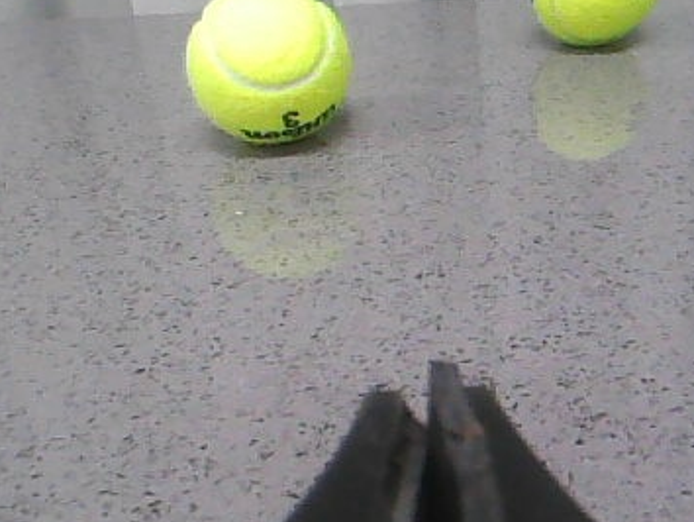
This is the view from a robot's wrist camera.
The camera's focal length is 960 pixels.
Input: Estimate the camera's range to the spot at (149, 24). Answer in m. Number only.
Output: 0.654
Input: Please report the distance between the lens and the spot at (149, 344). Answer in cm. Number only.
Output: 29.5
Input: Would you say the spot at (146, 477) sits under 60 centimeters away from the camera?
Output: yes
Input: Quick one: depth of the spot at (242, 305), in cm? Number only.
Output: 30.9
